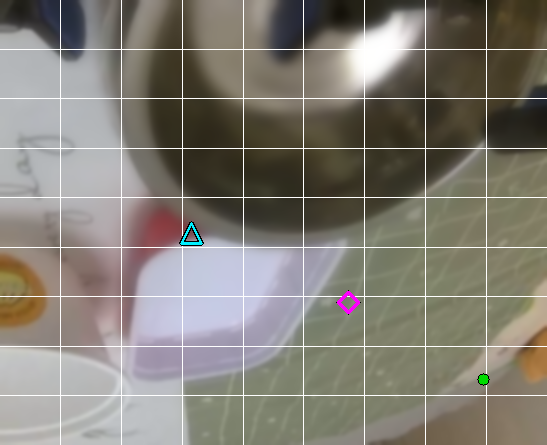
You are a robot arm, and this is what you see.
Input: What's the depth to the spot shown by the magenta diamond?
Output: 418 millimeters.
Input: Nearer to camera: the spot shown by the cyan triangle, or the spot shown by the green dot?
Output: The spot shown by the cyan triangle, it seems.
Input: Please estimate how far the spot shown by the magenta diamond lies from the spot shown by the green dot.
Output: Around 939 millimeters, point to point.
